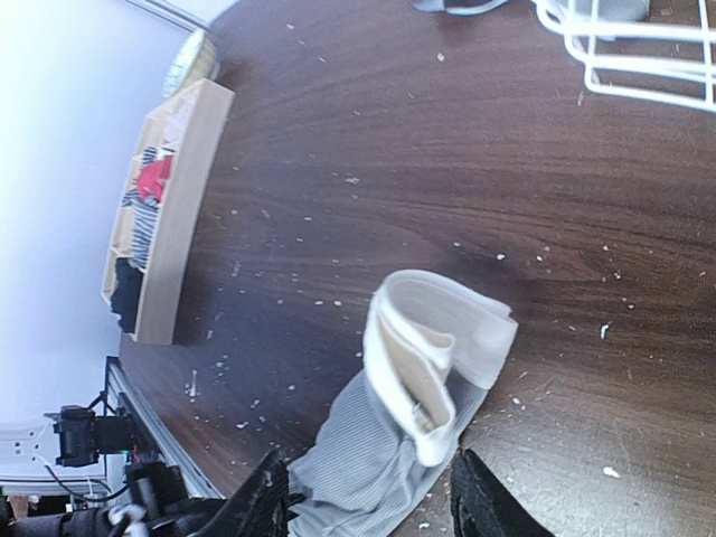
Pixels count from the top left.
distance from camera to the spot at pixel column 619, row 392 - 141 mm
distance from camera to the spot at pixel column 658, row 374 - 130 mm
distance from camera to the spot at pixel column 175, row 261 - 427 mm
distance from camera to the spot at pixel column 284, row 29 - 399 mm
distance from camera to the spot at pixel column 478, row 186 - 208 mm
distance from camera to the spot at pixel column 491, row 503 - 63 mm
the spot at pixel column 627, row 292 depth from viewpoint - 147 mm
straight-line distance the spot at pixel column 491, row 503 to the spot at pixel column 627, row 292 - 133 mm
